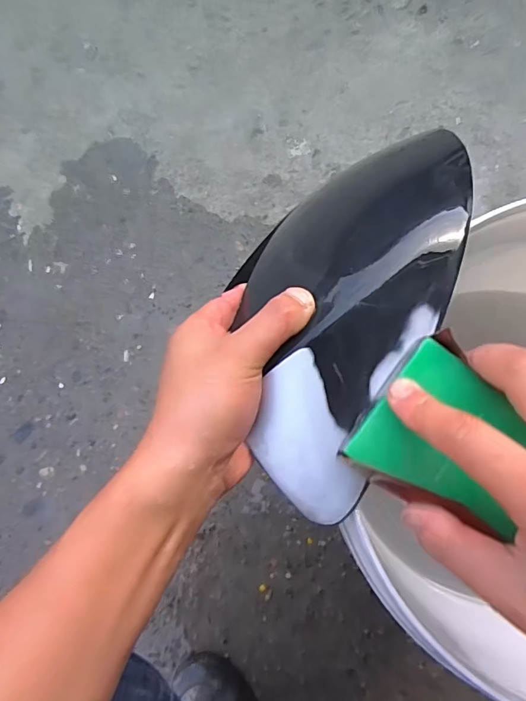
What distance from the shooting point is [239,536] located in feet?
1.91

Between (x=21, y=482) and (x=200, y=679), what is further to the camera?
(x=21, y=482)

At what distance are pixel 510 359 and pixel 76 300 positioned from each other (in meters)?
0.58

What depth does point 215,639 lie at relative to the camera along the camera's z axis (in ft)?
1.81

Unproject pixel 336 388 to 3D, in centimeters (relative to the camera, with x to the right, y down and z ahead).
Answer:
(4.0, 2.1, 24.8)

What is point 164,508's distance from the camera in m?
0.23

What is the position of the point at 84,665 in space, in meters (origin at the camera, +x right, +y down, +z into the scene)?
(-0.081, 0.143, 0.209)

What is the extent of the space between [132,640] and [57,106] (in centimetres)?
71.8

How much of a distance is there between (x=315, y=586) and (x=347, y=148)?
585 millimetres

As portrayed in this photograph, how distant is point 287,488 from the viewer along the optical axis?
25.7 centimetres

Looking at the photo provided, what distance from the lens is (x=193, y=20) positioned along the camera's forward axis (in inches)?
27.21

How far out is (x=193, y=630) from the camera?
1.821 feet

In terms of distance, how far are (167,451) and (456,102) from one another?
0.65m

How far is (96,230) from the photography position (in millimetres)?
655

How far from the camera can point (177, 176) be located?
0.67 metres

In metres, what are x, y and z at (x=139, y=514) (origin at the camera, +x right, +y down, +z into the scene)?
(-0.060, 0.080, 0.224)

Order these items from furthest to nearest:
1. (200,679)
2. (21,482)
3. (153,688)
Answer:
(21,482)
(200,679)
(153,688)

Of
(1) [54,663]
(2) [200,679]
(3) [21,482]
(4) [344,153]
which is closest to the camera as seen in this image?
(1) [54,663]

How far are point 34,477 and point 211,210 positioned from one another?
0.43 metres

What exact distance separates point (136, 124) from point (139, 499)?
61.5 cm

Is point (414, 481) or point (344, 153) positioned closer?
point (414, 481)

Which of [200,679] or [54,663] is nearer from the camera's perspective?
[54,663]

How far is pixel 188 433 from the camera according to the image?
22.7 cm
